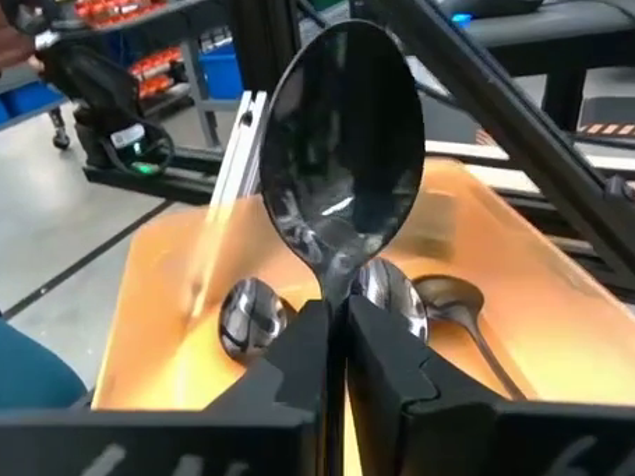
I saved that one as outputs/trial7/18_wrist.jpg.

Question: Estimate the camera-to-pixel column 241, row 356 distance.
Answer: 23.0 centimeters.

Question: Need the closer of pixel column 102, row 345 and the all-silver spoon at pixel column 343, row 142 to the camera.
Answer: The all-silver spoon at pixel column 343, row 142.

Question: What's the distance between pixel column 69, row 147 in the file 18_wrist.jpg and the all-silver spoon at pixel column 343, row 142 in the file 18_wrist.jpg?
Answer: 338.6 centimeters.

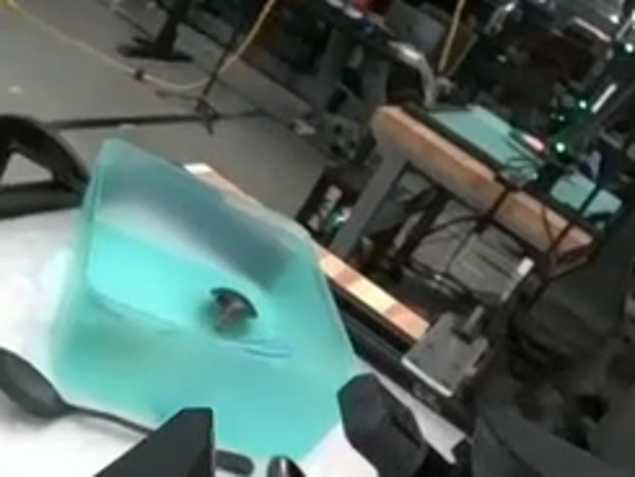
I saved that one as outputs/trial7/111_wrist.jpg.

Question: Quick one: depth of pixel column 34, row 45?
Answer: 365.0 centimeters.

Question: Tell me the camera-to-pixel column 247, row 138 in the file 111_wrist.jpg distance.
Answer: 399.3 centimeters.

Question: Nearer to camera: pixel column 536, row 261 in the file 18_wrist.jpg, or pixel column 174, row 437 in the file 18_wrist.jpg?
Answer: Pixel column 174, row 437 in the file 18_wrist.jpg.

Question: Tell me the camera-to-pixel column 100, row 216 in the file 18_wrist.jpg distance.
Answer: 205.2 centimeters.

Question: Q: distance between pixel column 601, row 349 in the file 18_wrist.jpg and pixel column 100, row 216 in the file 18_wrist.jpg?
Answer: 219.0 centimeters.

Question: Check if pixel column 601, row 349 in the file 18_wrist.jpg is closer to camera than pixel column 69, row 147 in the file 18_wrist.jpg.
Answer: Yes.

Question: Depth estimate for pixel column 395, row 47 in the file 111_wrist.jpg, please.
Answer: 364.5 centimeters.

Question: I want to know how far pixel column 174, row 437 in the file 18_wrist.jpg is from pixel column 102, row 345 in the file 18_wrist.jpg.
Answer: 148.7 centimeters.

